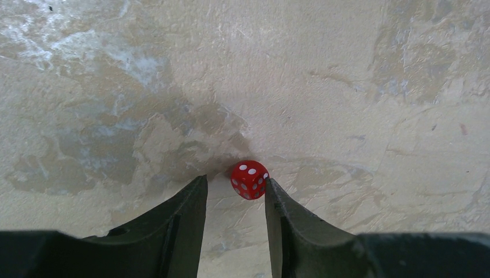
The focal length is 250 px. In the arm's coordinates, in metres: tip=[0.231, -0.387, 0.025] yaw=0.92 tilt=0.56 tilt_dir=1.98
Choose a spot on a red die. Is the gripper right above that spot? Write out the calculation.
Red die: at (251, 173)
Where the gripper would land: (234, 179)
Offset right in the picture ≈ 0.009 m
Offset up in the picture ≈ 0.004 m
Picture right, in the arm's axes = (cos(yaw), sin(yaw)) = (cos(0.92), sin(0.92)) = (0.606, 0.796)
Picture up, in the arm's axes = (-sin(yaw), cos(yaw)) = (-0.796, 0.606)
Move = offset right × picture right + offset up × picture up = 0.009 × (0.606, 0.796) + 0.004 × (-0.796, 0.606) = (0.002, 0.010) m
Target = tip + move = (0.231, -0.387) + (0.002, 0.010) = (0.233, -0.377) m
Distance to move = √(0.002² + 0.010²) = 0.010 m
Lined up (within 0.02 m)? 0.010 < 0.02, so yes
